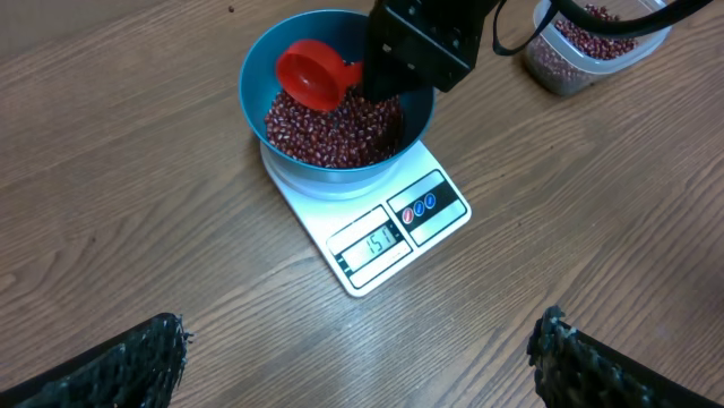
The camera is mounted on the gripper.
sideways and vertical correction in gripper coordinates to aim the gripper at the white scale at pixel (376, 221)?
right 1.3 cm / down 9.8 cm
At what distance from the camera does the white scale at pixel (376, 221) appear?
35.6 cm
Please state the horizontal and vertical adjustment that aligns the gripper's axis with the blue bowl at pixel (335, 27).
left 2.7 cm / up 7.0 cm
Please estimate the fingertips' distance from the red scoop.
27.0 cm
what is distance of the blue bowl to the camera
34.9 cm
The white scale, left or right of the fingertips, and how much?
right 1.3 cm
